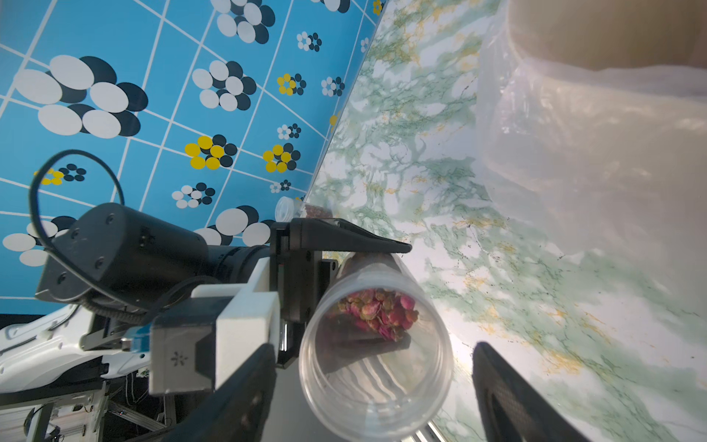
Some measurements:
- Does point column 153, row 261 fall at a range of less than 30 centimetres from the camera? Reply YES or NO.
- YES
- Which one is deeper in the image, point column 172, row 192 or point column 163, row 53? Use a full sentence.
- Of point column 163, row 53 and point column 172, row 192, the one farther from the camera is point column 172, row 192.
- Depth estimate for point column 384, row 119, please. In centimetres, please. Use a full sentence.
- The camera sees point column 384, row 119 at a depth of 52.7 centimetres.
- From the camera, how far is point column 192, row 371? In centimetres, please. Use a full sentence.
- Relative to the camera, point column 192, row 371 sits at a depth of 9.9 centimetres.
